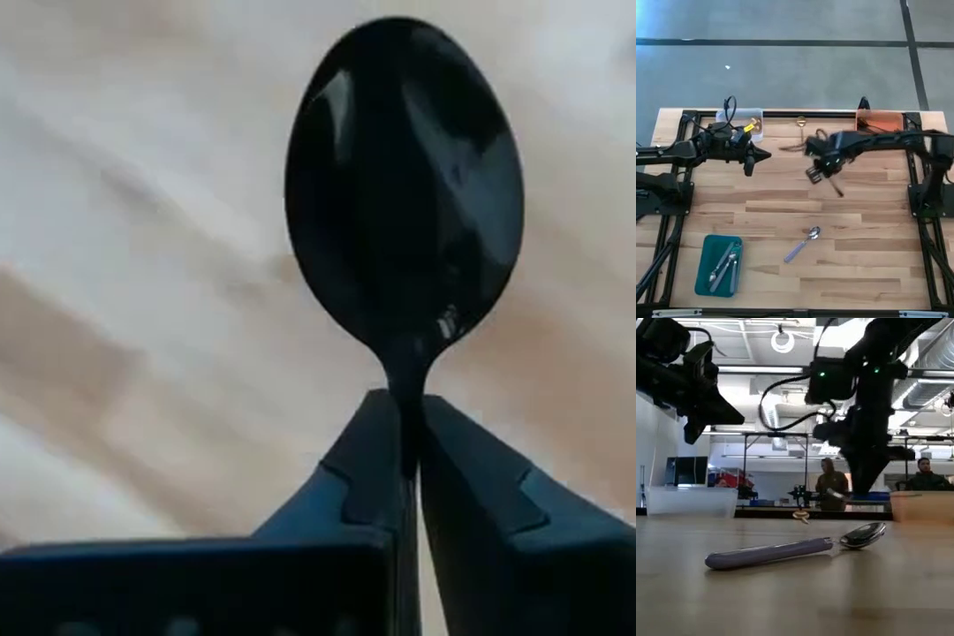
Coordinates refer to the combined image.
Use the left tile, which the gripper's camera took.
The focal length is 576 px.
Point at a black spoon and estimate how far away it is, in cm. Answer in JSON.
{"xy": [405, 177], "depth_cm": 9.2}
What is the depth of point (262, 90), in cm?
14.4
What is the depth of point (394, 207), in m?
0.093
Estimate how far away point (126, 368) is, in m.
0.166
